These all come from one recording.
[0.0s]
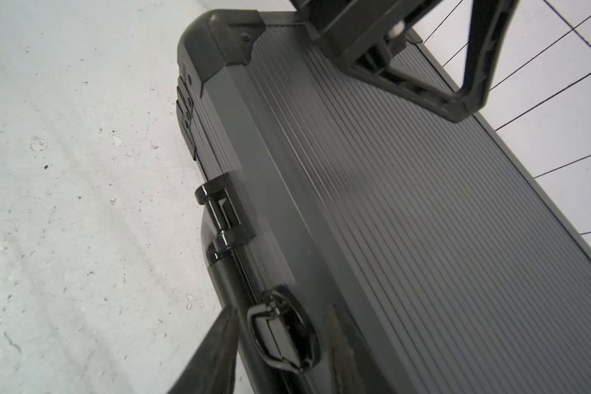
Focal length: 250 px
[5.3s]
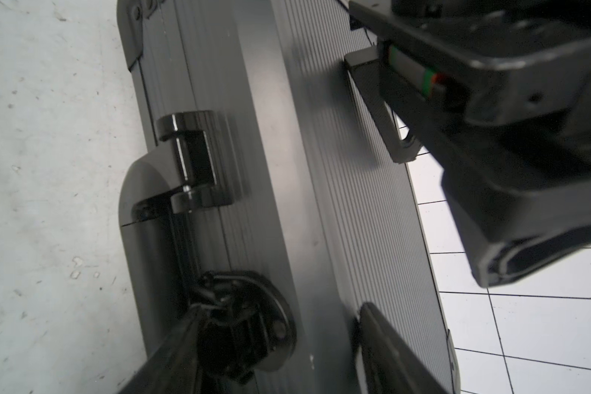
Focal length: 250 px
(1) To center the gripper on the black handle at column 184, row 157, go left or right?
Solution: left
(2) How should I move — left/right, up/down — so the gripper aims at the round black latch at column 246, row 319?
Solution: left 0.017 m, up 0.011 m
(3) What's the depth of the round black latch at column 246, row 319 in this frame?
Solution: 0.083 m
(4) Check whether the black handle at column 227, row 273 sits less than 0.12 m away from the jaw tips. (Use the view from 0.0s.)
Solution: yes
